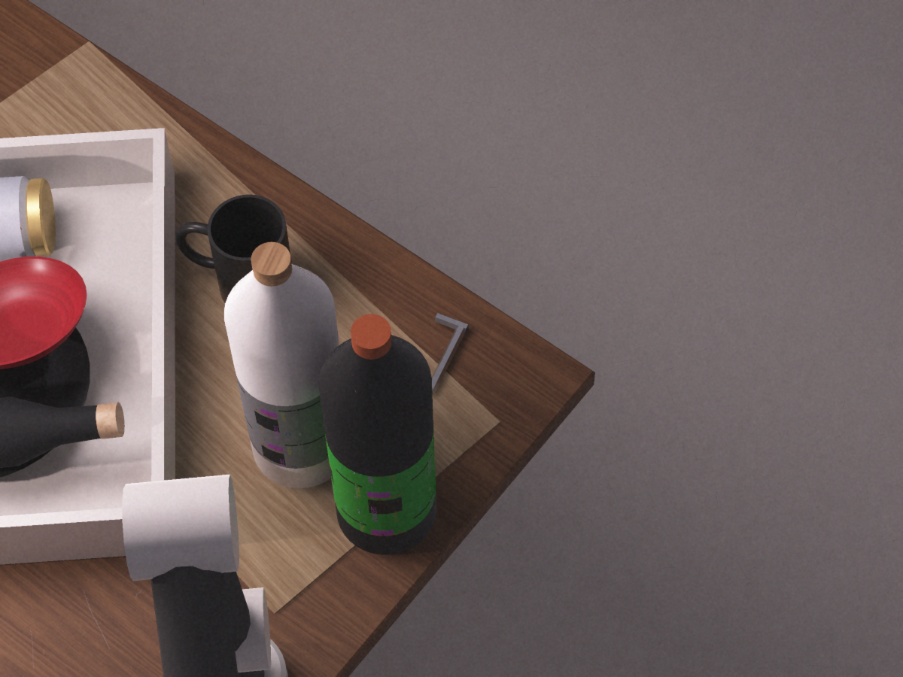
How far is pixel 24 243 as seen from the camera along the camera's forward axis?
181.0cm

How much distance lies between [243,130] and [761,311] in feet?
2.696

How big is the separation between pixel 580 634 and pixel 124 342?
969 mm

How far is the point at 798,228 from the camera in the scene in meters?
2.885

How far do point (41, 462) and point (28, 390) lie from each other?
7.2 centimetres

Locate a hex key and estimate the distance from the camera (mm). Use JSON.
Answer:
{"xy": [450, 347], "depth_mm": 1805}

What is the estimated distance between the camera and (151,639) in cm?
167.8

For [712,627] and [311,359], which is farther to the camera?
[712,627]

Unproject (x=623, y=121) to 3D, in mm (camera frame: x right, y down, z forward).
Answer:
(260, -328, 2984)

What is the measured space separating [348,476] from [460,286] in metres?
0.315

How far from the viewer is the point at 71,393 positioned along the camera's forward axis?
5.815 ft

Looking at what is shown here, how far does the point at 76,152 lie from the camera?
185.5 cm

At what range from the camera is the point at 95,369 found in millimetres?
1803

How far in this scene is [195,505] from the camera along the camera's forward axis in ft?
4.198

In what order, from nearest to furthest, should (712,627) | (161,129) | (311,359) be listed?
(311,359)
(161,129)
(712,627)

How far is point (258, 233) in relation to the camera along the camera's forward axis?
1832 mm

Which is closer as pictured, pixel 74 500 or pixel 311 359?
pixel 311 359

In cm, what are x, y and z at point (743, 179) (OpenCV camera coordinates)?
(43.3, -23.6, 292.9)
